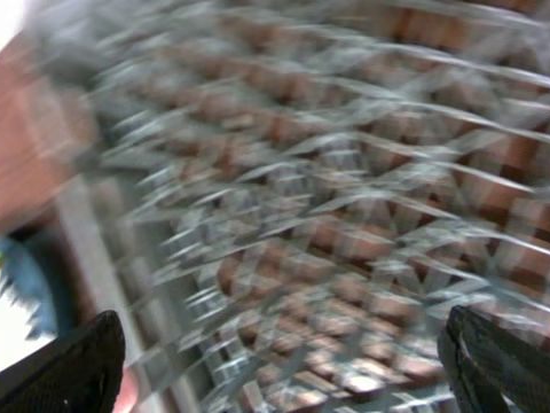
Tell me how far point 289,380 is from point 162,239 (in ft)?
0.60

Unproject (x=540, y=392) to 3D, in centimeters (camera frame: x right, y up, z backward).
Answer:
(4.5, -3.2, -6.2)

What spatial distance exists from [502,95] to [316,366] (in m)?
0.27

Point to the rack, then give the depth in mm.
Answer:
[348, 231], 319 mm

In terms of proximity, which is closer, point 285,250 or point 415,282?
point 415,282

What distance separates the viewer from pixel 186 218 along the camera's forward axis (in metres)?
0.37

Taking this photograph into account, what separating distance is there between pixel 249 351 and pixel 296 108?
9.19 inches

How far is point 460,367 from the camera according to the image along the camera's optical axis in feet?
0.29

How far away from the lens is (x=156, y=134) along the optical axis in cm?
38.3

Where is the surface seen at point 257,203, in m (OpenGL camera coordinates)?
(-0.017, 0.003, -0.345)

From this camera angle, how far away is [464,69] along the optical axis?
28.0cm

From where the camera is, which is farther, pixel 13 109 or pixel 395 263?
pixel 13 109

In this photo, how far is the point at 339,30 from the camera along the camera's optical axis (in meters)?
0.31

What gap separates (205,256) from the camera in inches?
14.44

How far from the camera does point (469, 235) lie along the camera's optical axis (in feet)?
0.94

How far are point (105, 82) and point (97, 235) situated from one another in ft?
0.59

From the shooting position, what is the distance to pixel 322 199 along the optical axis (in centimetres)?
32.4
